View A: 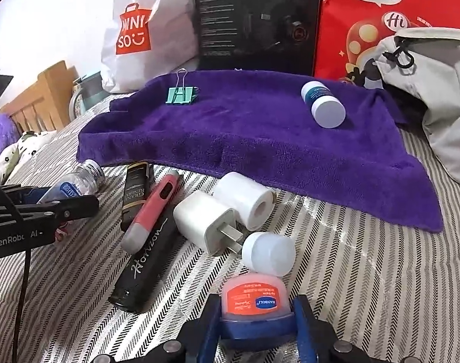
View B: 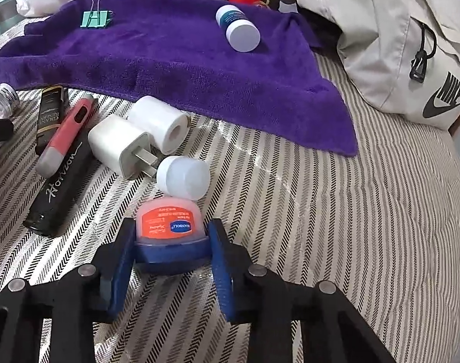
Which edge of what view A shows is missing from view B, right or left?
left
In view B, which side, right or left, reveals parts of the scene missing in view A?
right
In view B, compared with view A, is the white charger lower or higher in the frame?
higher
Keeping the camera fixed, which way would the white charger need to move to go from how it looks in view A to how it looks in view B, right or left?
left
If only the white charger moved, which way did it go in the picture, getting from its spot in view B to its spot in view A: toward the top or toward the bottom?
toward the bottom
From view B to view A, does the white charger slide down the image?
yes
